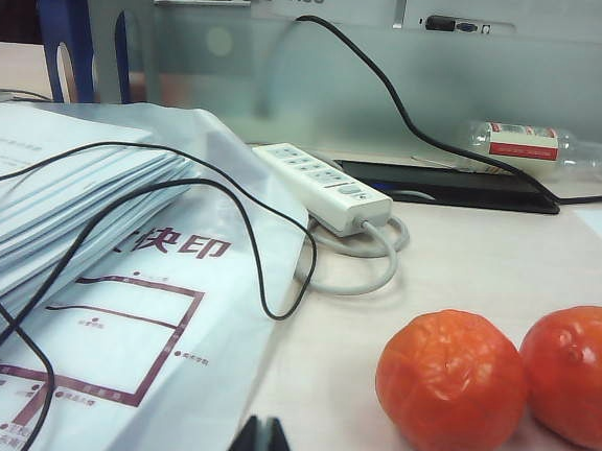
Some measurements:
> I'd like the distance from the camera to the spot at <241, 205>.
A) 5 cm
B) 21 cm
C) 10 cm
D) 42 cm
D
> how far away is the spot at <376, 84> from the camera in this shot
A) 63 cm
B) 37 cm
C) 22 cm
A
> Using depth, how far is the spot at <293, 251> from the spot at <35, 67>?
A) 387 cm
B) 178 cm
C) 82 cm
C
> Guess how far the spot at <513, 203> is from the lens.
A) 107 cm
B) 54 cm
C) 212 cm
B
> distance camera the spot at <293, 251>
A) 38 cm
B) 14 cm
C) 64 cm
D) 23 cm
A
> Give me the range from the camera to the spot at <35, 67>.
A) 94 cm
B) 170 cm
A
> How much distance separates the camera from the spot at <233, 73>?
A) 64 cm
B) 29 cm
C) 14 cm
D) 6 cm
A
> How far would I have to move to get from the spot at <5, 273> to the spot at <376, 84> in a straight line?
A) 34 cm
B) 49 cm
B
